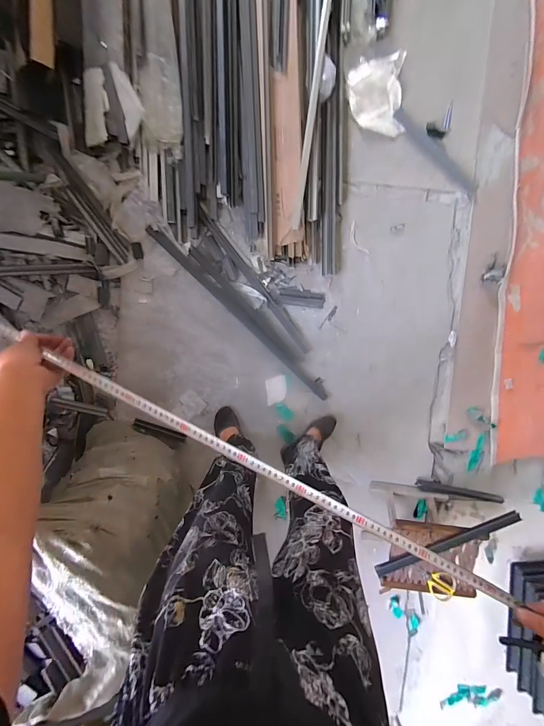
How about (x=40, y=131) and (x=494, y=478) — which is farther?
(x=494, y=478)

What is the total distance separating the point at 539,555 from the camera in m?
1.37

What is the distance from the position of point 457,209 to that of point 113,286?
132.6 cm

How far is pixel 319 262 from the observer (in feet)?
3.97

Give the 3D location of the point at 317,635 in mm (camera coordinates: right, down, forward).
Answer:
(69, 411, 487)

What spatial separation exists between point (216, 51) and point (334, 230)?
69.6 cm

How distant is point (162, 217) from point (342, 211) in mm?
656

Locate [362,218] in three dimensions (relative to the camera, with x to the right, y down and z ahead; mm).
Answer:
(342, -544, 1215)

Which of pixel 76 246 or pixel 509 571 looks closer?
pixel 76 246

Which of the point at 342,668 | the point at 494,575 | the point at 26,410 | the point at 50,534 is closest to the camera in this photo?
the point at 26,410

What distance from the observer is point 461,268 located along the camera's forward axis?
4.157 ft

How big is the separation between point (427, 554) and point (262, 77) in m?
1.41

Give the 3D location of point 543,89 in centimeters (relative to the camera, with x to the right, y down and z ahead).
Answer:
(99.9, -100.6, 118.6)

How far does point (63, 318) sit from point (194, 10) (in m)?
1.11

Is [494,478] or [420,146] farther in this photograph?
[494,478]

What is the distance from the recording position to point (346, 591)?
55.8cm

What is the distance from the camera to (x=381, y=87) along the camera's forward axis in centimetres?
115.4

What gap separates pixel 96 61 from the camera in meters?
1.02

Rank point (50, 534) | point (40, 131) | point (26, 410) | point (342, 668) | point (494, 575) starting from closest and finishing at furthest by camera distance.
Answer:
point (26, 410), point (342, 668), point (50, 534), point (40, 131), point (494, 575)

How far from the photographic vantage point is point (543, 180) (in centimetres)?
123.9

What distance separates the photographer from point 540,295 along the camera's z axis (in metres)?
1.31

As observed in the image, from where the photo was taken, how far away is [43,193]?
1.08 metres

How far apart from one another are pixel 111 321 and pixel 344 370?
905mm
